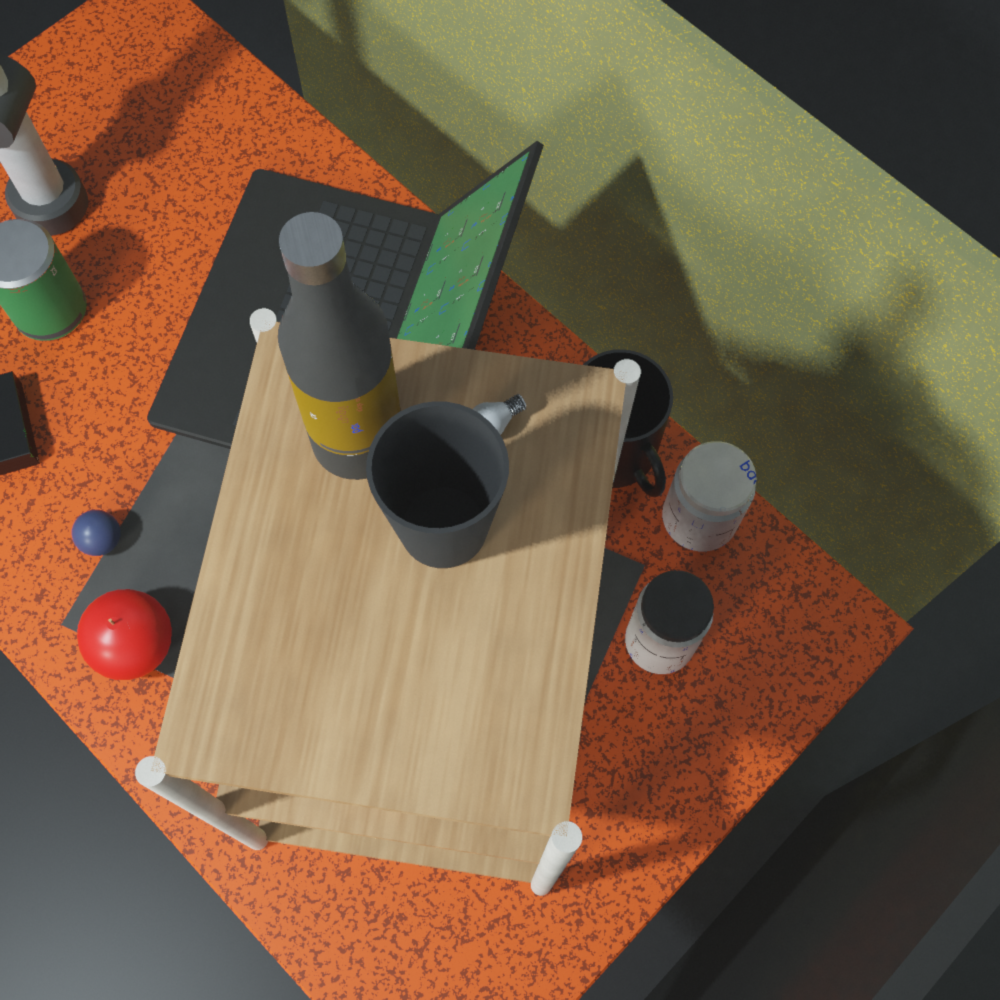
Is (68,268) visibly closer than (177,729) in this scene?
No

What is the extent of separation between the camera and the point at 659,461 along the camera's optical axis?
1.113m

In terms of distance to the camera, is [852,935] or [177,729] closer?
[177,729]

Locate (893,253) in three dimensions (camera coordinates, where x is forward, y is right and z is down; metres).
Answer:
(1.099, 0.342, -0.214)

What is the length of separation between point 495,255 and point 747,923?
2.575ft

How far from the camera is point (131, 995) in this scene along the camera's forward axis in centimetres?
165.0

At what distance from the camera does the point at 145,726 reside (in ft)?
3.670

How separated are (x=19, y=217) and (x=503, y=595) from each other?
773 mm

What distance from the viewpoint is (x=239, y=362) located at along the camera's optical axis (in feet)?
4.045

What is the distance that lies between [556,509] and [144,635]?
45.4 centimetres

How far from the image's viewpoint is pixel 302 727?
0.747 meters

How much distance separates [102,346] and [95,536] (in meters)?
0.219

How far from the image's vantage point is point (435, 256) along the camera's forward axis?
4.080 feet

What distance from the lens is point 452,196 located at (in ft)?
5.597

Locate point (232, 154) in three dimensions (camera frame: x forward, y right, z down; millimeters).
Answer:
(1335, -282, -365)

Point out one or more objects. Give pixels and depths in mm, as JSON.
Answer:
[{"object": "bottle", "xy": [334, 348], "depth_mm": 657}, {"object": "jar", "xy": [669, 621], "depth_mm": 1032}]

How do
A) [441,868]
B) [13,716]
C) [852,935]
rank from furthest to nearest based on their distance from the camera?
[13,716], [441,868], [852,935]

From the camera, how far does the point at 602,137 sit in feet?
4.332
